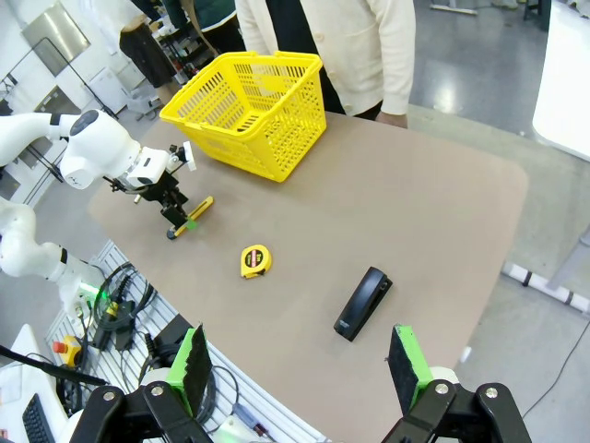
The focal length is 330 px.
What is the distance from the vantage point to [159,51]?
205.2 centimetres

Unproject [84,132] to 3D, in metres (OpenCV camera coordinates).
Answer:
(-0.376, -0.174, 0.497)

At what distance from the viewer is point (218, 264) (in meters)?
0.68

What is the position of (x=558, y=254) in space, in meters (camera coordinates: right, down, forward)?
(1.234, 0.114, 1.224)

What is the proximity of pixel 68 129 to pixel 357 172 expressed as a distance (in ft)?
1.99

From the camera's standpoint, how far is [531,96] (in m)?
1.73

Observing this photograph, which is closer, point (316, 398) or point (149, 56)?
point (316, 398)

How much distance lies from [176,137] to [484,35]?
2.69 meters

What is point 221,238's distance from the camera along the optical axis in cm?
71.6

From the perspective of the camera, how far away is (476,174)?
1.881ft

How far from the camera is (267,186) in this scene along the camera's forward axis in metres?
0.75

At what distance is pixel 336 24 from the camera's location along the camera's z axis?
679mm

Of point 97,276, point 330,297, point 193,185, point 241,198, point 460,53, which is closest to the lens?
point 330,297

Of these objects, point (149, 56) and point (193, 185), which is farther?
point (149, 56)

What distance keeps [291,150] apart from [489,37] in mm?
2655

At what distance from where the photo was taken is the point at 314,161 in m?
0.73

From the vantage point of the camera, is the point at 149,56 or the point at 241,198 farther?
the point at 149,56

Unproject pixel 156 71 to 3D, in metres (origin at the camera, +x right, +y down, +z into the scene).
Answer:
(-1.019, -1.161, 2.125)

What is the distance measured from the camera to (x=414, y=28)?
2.159 ft

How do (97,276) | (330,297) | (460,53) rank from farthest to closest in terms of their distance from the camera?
(460,53) → (97,276) → (330,297)

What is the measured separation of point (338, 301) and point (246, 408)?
12.88 inches

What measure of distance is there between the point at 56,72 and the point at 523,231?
4.83 metres

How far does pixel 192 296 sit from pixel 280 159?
338 mm
